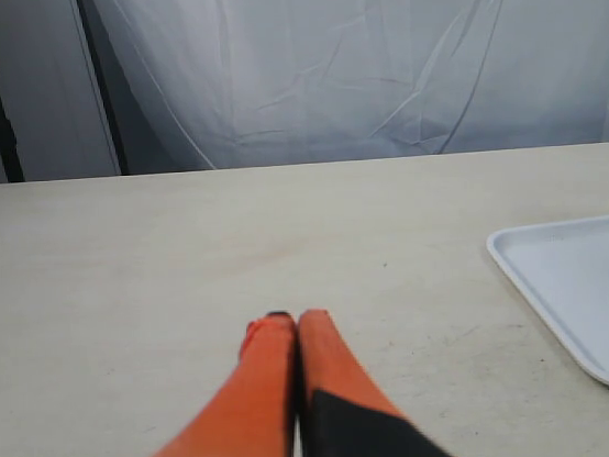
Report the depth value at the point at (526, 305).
45.2 centimeters

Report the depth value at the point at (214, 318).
45.6 centimeters

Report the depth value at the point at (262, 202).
64.6 centimeters

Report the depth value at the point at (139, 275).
52.0 centimeters

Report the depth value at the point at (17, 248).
57.8 centimeters

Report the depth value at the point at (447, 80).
76.2 centimeters

